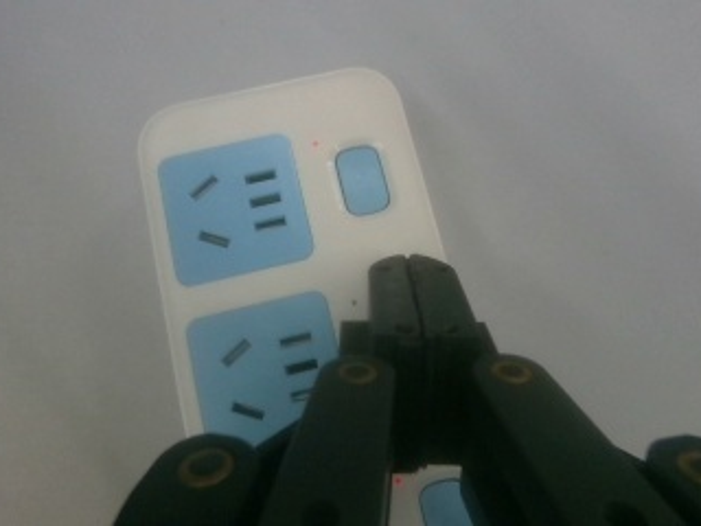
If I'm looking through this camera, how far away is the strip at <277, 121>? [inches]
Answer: Roughly 4.9 in from the viewpoint.
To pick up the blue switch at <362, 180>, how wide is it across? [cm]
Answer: That'd be about 1.2 cm.
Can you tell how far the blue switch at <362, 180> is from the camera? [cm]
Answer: 12.2 cm from the camera.
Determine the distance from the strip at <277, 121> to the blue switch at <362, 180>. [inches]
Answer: approx 1.1 in
